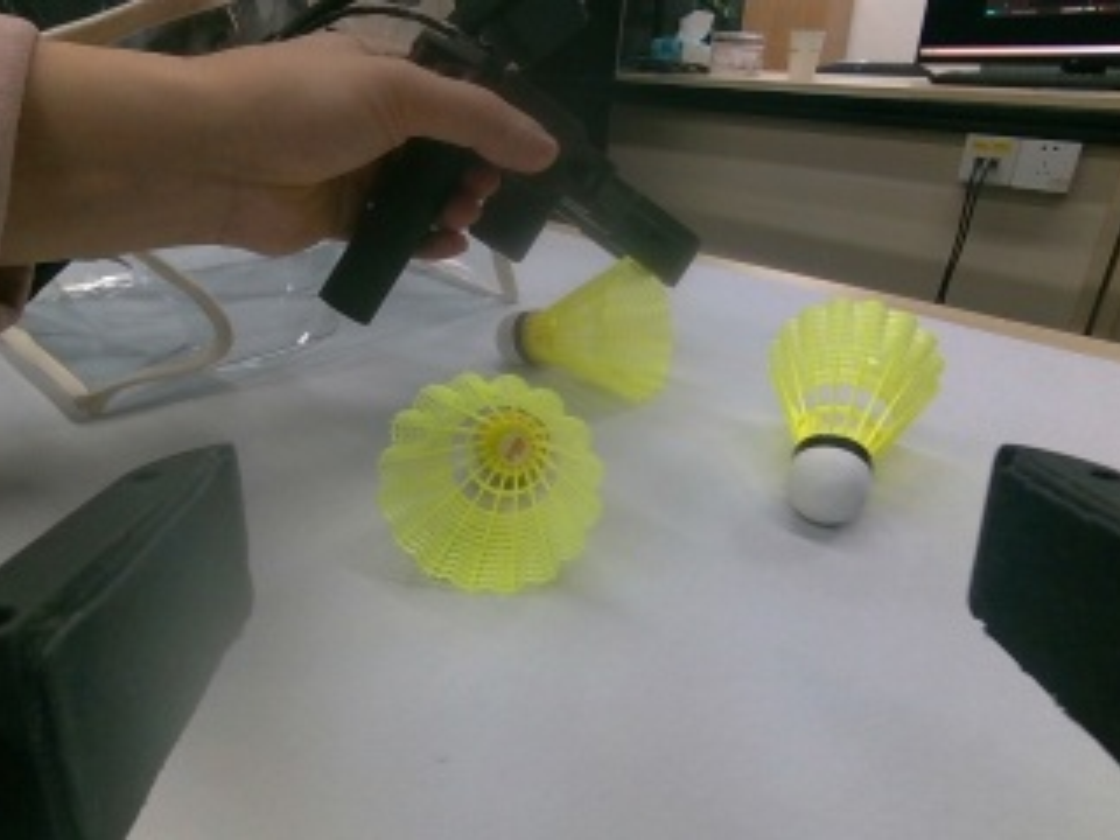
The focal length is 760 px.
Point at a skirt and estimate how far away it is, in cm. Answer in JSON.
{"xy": [596, 327], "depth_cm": 34.7}
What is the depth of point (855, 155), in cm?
155.7
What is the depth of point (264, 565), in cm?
23.6
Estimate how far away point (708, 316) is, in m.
0.441
